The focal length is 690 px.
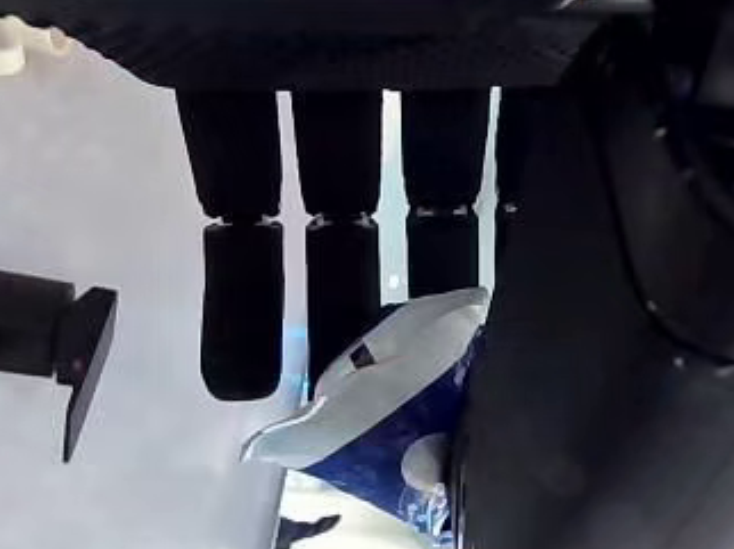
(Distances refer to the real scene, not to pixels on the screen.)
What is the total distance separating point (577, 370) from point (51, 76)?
0.503 metres

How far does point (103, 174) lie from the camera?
49.2 centimetres

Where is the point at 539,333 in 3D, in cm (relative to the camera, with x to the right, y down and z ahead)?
(1.5, 0.5, 6.0)

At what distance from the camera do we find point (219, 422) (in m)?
0.500

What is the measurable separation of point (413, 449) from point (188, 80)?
0.239ft

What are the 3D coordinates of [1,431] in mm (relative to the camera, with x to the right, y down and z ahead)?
(-234, 104, 476)

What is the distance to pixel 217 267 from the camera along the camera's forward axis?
161mm

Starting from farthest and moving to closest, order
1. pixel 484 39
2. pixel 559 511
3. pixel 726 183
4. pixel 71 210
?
pixel 71 210, pixel 484 39, pixel 559 511, pixel 726 183

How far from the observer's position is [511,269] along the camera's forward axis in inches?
2.52

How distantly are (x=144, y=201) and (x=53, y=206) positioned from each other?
55 millimetres

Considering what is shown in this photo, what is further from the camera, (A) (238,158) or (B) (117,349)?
(B) (117,349)

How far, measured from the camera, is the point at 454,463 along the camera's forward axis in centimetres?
11.7

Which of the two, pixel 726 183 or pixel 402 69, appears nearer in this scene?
pixel 726 183

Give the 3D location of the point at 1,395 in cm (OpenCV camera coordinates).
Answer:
(-23.4, 8.0, 47.7)

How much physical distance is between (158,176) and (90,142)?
0.046 m

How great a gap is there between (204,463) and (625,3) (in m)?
0.484

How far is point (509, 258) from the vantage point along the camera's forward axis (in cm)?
6.4

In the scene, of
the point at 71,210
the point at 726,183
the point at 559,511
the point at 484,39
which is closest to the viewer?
the point at 726,183

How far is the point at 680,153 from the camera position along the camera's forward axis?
4.4 centimetres

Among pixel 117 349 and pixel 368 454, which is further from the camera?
pixel 117 349

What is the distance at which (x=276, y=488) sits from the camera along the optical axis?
504 mm

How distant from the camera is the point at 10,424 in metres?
0.477

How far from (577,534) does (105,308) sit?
38.3 cm
